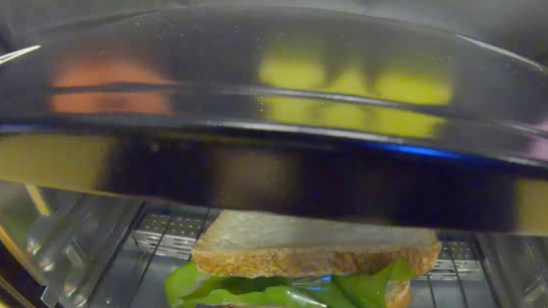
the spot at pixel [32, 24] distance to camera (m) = 0.40
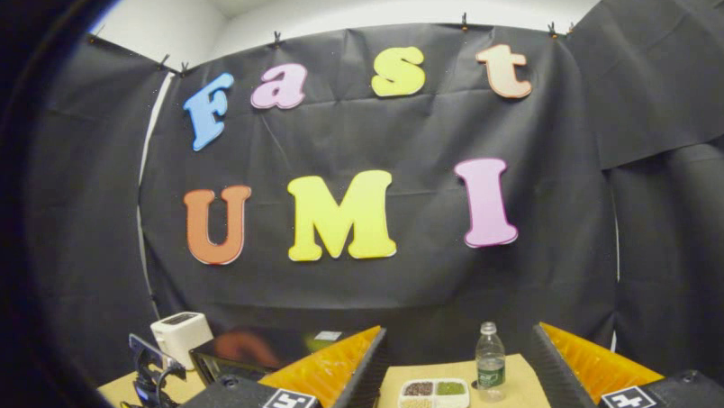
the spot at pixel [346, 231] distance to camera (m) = 0.90
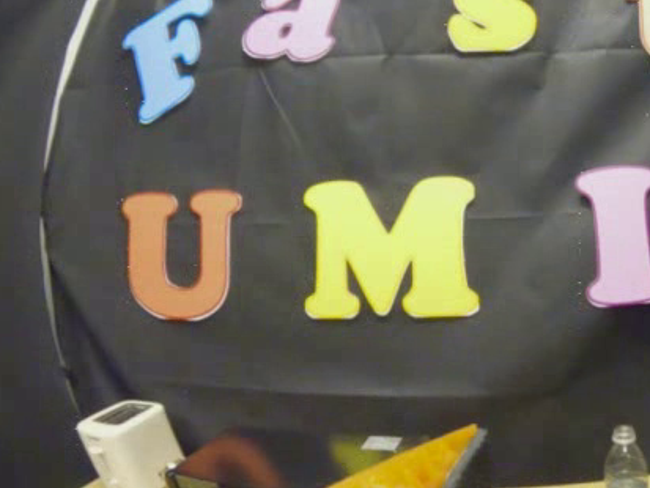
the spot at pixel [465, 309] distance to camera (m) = 0.95
